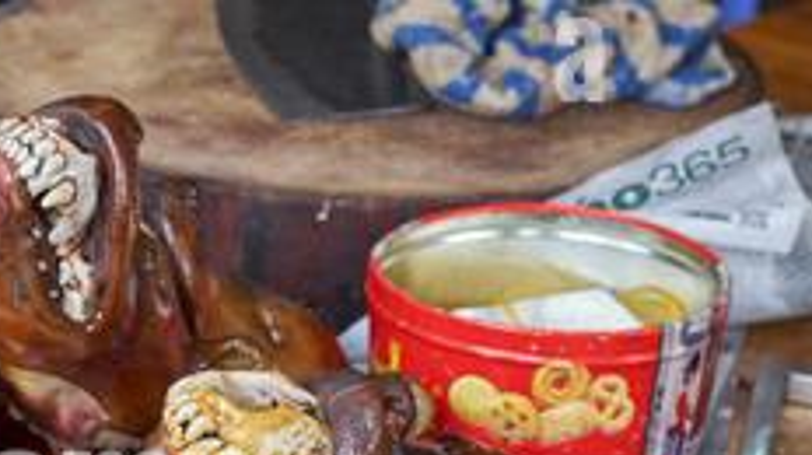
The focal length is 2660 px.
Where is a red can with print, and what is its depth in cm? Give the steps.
Position in the image: (558, 337)
Endpoints: (372, 264), (708, 400)
Apparent span = sqrt((708 - 372)**2 + (400 - 264)**2) = 362 px
Physical span ~ 18.5 cm
Depth = focal length * physical span / apparent span = 2660 * 18.5 / 362 = 135.9 cm
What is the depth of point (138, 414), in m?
1.132
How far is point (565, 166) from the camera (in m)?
1.534
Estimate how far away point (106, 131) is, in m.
1.090
